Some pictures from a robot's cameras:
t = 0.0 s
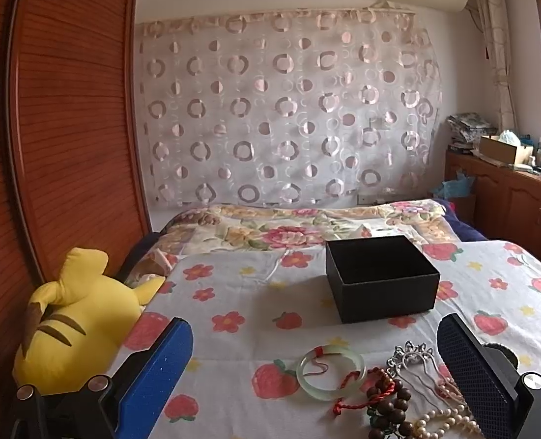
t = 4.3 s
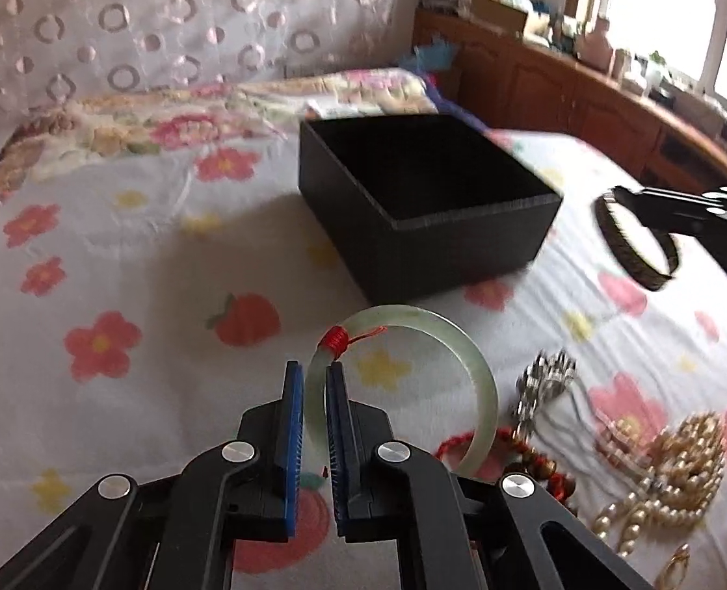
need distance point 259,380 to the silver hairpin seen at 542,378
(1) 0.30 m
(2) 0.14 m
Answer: (2) 0.14 m
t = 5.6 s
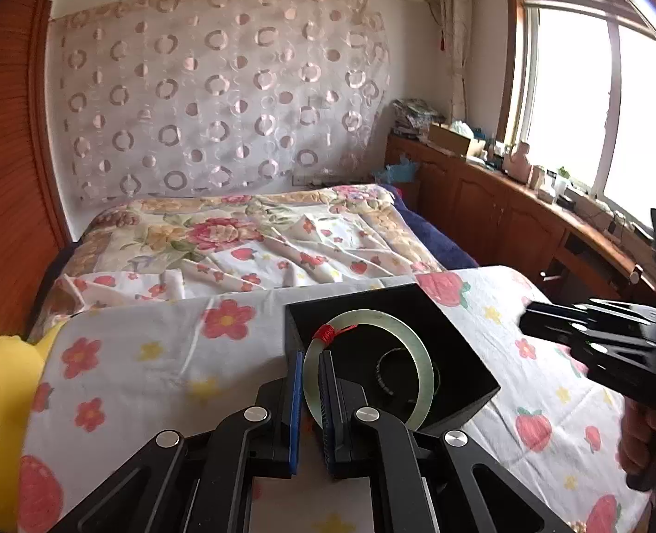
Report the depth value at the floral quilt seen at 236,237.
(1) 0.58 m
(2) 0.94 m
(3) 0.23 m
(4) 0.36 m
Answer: (2) 0.94 m
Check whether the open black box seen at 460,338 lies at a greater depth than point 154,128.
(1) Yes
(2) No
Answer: (2) No
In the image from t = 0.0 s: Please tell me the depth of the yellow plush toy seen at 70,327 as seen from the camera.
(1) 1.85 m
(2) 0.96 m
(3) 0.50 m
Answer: (3) 0.50 m
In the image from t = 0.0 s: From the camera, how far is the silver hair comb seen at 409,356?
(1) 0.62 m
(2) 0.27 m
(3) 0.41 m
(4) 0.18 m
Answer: (2) 0.27 m
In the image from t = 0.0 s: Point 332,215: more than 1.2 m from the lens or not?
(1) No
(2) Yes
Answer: (2) Yes
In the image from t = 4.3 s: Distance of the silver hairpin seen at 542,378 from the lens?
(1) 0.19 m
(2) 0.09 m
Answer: (1) 0.19 m
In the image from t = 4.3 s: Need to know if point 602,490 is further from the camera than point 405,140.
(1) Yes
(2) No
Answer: (2) No
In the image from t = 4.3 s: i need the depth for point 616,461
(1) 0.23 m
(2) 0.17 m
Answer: (2) 0.17 m
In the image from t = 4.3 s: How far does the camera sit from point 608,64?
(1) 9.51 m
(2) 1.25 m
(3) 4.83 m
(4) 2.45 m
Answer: (2) 1.25 m
